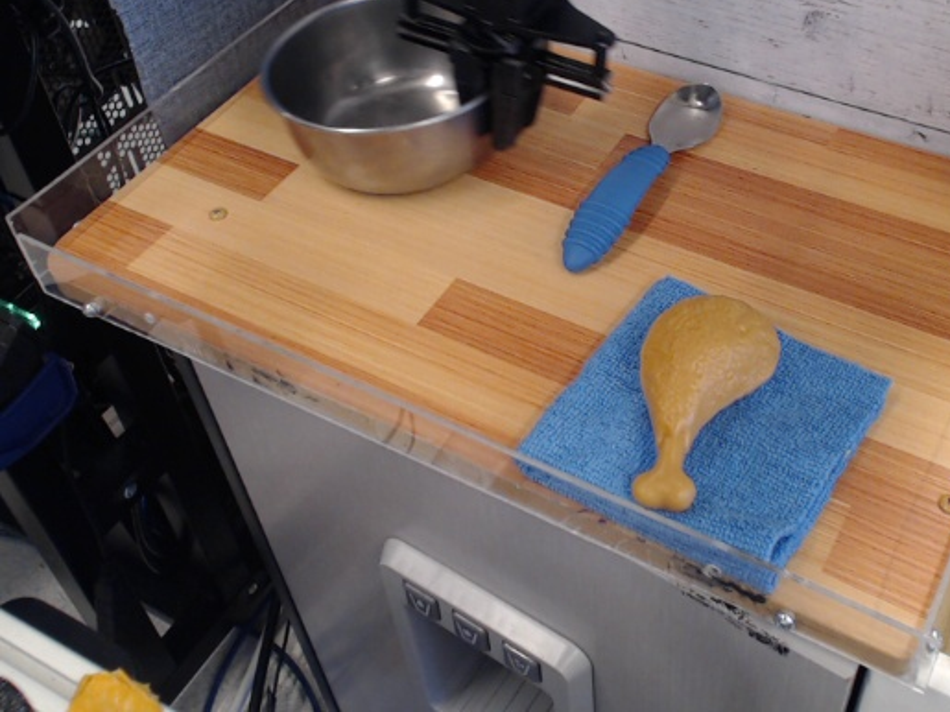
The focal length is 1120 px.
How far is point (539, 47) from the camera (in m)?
0.480
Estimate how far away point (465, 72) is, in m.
0.493
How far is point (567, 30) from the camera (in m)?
0.470
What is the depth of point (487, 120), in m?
0.519
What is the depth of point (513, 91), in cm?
48.8
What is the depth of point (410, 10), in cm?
49.9
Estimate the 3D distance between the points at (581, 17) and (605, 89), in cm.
3.2
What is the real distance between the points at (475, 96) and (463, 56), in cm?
2.0
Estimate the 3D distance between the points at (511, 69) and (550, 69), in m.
0.017
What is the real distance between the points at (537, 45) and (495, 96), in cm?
4.7
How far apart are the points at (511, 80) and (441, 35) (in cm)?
4.1
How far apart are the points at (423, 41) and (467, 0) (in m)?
0.041
